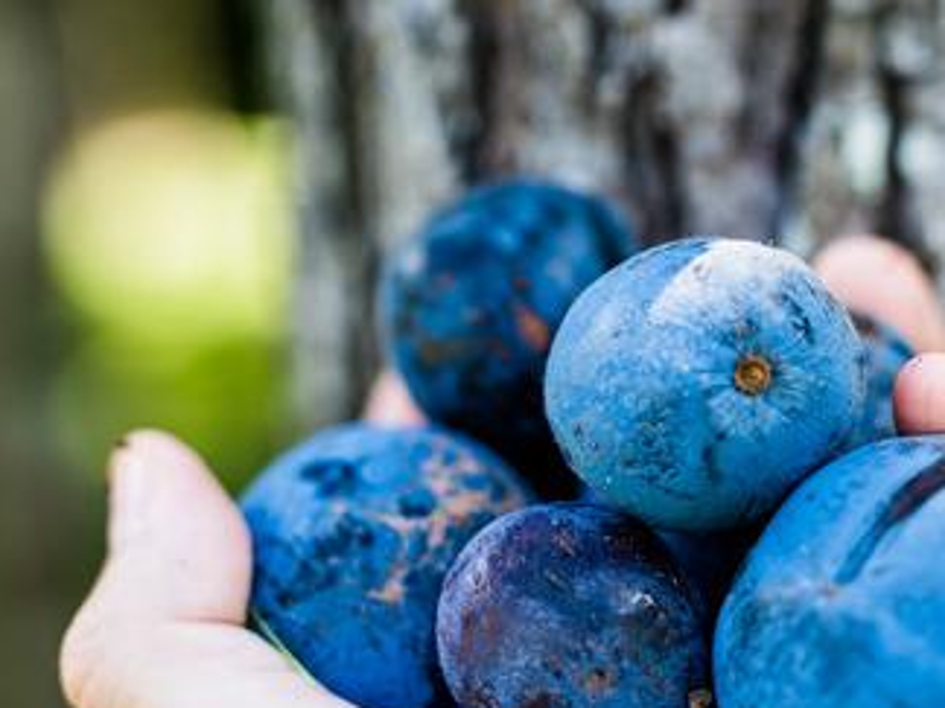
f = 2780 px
Q: How far does the camera sit from the dark purple plum at (368, 552) in millimeters? Leave out the unit.
A: 299
Q: How much distance separates the camera from the spot at pixel (316, 359) in millimeters? Leave out the unit.
A: 381
Q: Find the depth of the spot at pixel (313, 147). [millimeters] Leave out the unit.
A: 375
Q: Report the depth value at the spot at pixel (491, 115). [millimeters] Leave out the unit.
A: 353
Q: Report the point-to-point distance between the spot at pixel (491, 115) and the dark purple plum at (368, 552). [millimeters] Leave out the unit.
A: 78
